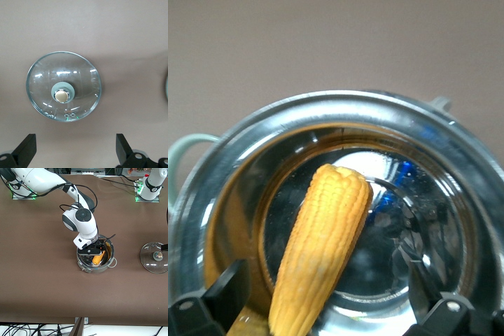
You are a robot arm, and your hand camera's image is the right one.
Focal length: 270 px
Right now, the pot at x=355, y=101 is 10.2 centimetres from the gripper tips.
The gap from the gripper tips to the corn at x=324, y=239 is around 2.9 centimetres.
